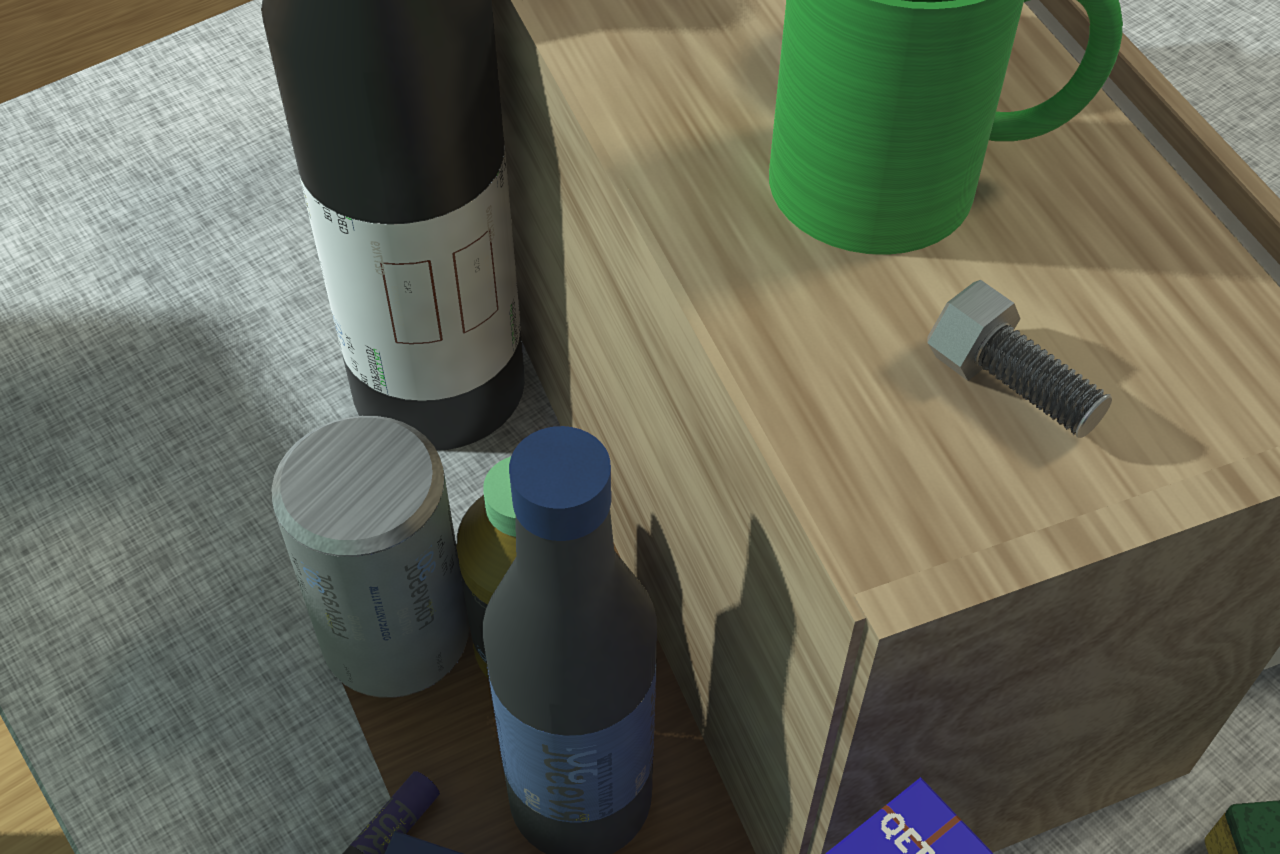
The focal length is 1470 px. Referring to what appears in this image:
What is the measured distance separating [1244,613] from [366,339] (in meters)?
0.383

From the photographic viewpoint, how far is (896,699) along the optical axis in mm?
434

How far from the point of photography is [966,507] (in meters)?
0.424

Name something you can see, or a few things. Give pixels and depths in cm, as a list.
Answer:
- bolt (1012, 358): 43.6 cm

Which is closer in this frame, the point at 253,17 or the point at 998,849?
the point at 998,849

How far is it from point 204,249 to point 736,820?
430 millimetres

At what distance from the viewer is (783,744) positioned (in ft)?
1.668

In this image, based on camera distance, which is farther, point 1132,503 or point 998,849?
point 998,849

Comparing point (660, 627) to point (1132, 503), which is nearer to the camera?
point (1132, 503)

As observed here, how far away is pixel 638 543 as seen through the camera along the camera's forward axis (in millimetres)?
639

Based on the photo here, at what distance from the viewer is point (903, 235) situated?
0.480 meters

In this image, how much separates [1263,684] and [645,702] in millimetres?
302

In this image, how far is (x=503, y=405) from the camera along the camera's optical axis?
2.375 feet

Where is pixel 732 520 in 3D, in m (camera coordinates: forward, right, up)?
(0.487, 0.031, -0.031)

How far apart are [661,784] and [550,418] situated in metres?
0.202

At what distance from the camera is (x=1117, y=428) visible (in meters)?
0.442

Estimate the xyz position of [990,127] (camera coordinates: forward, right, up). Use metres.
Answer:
(0.468, 0.112, 0.095)

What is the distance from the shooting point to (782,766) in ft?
1.701
